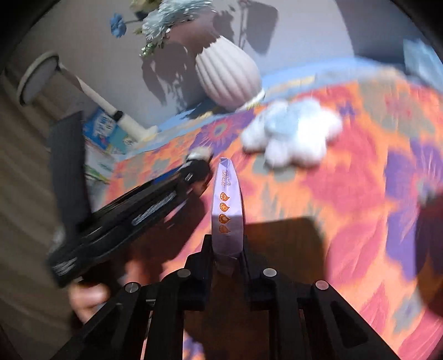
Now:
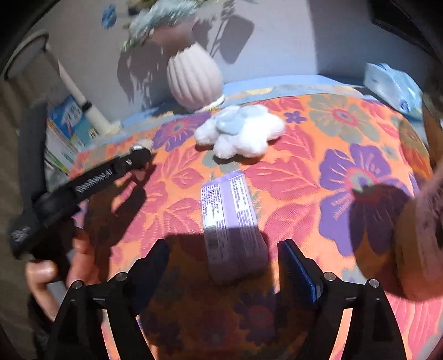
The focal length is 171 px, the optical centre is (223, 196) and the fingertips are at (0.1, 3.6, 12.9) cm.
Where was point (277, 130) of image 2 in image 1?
[335, 129]
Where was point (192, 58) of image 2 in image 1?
[220, 53]
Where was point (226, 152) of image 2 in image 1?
[281, 159]
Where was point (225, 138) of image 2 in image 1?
[277, 142]
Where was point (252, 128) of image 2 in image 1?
[308, 129]
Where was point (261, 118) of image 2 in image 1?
[316, 117]
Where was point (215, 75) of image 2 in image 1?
[251, 68]
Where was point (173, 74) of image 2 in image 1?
[204, 73]
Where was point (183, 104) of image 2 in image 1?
[221, 103]
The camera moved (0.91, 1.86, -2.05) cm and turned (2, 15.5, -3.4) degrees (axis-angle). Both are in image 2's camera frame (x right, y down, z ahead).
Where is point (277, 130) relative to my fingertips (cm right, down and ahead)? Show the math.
Same point in image 1: (335, 129)
Lens distortion: too large to triangulate
Estimated depth ≈ 15.8 cm
Right of the camera ≈ 5.5 cm
Down from the camera ≈ -6.7 cm
From the fingertips = (right, down, depth) − fingertips = (5.5, -6.7, 15.8) − (0.1, 3.6, 12.9) = (5.4, -10.3, 2.9) cm
Between the fingers? no
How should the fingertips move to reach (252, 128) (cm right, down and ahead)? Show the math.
Same point in image 1: (308, 129)
Lens distortion: too large to triangulate
Estimated depth ≈ 15.2 cm
Right of the camera ≈ 2.8 cm
Down from the camera ≈ -6.5 cm
From the fingertips = (right, down, depth) − fingertips = (2.8, -6.5, 15.2) − (0.1, 3.6, 12.9) = (2.7, -10.1, 2.3) cm
Between the fingers? no
